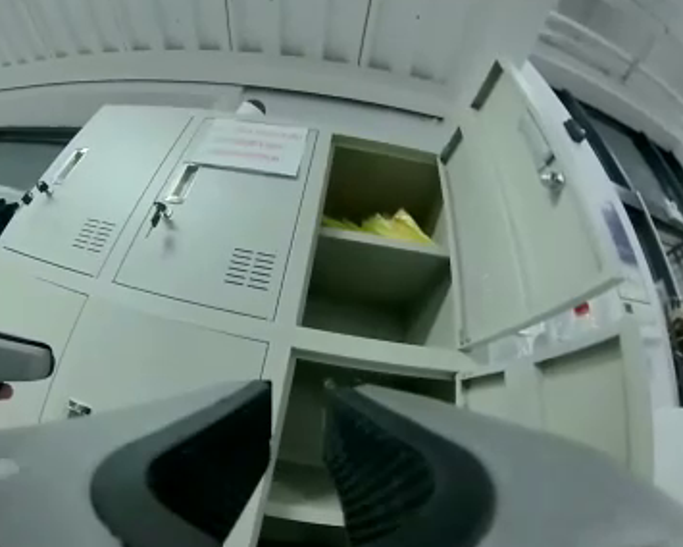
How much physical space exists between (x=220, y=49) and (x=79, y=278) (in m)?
1.586

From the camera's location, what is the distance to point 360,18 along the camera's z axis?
1120 mm

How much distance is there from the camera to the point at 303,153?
0.540 meters

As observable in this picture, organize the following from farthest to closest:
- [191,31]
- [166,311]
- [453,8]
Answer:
[191,31], [453,8], [166,311]

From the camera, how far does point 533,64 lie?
2614mm

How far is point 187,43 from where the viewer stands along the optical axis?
1204 mm

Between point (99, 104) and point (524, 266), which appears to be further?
point (99, 104)

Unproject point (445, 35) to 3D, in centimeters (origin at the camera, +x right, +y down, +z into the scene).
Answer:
(56.5, -116.7, 115.9)

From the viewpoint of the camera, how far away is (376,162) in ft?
2.084

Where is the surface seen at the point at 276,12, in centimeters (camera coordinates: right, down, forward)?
(-29.3, -130.6, 109.1)

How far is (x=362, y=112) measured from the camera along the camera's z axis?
136.6 centimetres

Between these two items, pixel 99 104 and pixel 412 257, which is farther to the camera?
pixel 99 104

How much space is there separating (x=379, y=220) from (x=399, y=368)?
1.167 ft

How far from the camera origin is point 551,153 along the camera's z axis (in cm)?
29.8

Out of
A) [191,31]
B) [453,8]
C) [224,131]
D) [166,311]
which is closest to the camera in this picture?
[166,311]

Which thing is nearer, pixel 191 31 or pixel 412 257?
pixel 412 257

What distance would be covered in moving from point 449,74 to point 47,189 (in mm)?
1792

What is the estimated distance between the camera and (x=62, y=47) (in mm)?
1049

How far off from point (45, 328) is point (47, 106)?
215.6cm

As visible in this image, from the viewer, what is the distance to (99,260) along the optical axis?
37.5 cm

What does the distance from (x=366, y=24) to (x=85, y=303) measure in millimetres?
1608

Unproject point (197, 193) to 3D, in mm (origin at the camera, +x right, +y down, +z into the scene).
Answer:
(-255, -139, 461)

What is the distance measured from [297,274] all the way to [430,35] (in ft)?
4.906
